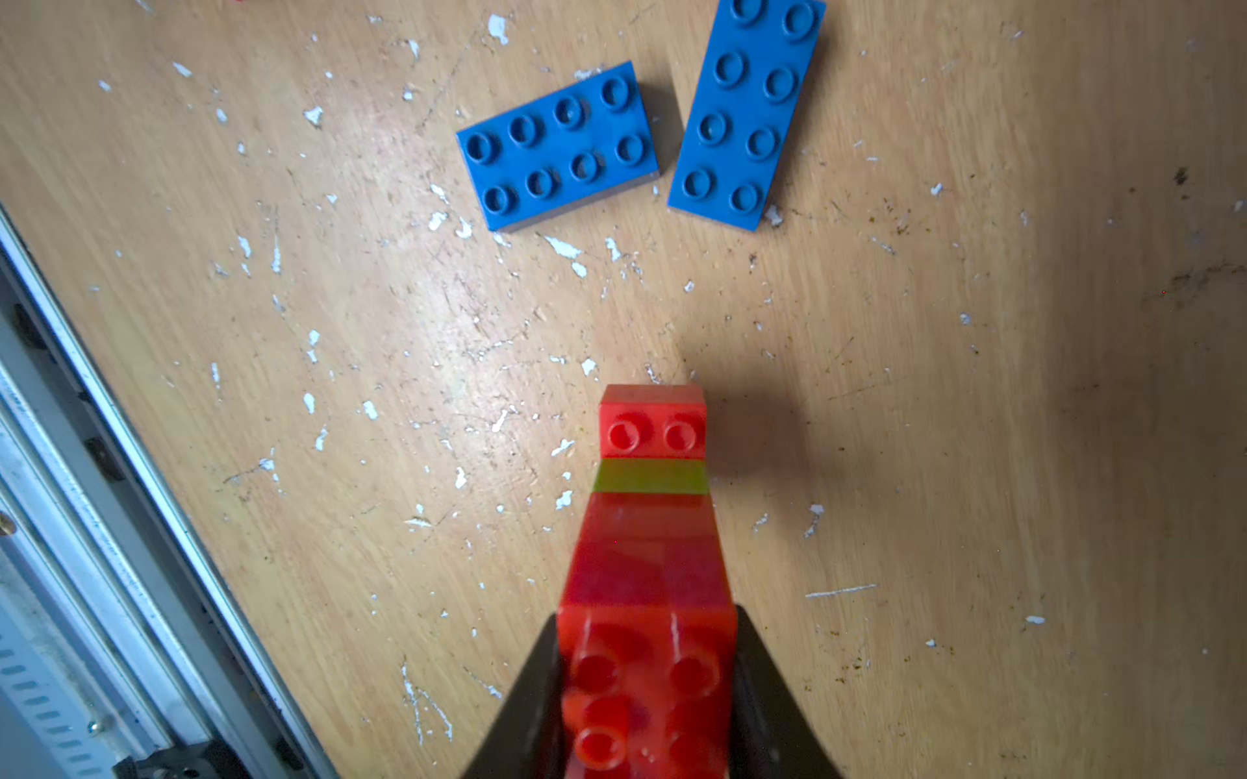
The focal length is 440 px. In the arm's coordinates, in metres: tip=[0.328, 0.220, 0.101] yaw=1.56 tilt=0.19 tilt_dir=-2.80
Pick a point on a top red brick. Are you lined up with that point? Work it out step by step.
Top red brick: pixel (647, 647)
Where the gripper would land: (634, 635)
Gap right in the image ≈ 0.003 m
Gap up in the image ≈ 0.016 m (measured in the arm's xy plane; from this camera angle, the point appears below the landing spot)
Image right, in the arm's axes = (cos(yaw), sin(yaw)) = (cos(1.56), sin(1.56)) = (0.011, 1.000)
Image up, in the arm's axes = (-sin(yaw), cos(yaw)) = (-1.000, 0.011)
Move = gap right * image right + gap up * image up = 0.003 * (0.011, 1.000) + 0.016 * (-1.000, 0.011) = (-0.016, 0.003) m
New position = tip + move = (0.328, 0.220) + (-0.016, 0.003) = (0.312, 0.223) m
Length of the move = sqrt((-0.016)^2 + 0.003^2) = 0.016 m
Lined up (within 0.02 m)? 0.016 < 0.02, so yes
